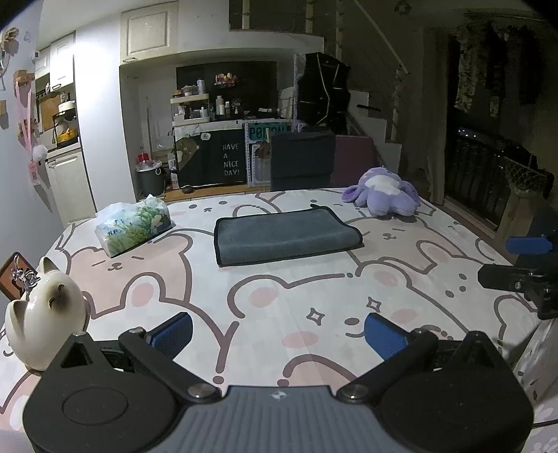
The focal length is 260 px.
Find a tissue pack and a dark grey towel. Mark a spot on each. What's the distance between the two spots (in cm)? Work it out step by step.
Tissue pack: pixel (134, 224), depth ≈ 51.3 cm
Dark grey towel: pixel (284, 234), depth ≈ 55.3 cm
Offset in the image plane ≈ 33.3 cm
Depth offset = 55.3 - 51.3 = 4.0 cm
Distance = √(offset in the image plane² + depth offset²) = √(33.3² + 4.0²) = 33.5 cm
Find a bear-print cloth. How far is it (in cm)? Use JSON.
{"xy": [264, 299], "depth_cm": 41.3}
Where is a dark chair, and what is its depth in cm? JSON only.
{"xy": [301, 160], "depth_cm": 137.4}
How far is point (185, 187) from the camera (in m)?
2.174
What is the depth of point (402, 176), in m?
2.803
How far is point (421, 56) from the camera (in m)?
2.060
